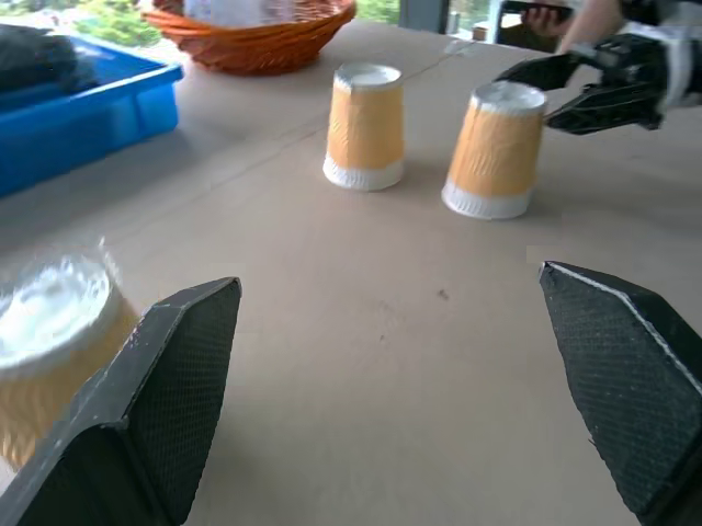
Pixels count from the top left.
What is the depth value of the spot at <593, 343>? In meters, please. 0.08 m
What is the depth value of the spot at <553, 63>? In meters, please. 0.35 m
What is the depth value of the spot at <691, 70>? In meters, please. 0.28 m
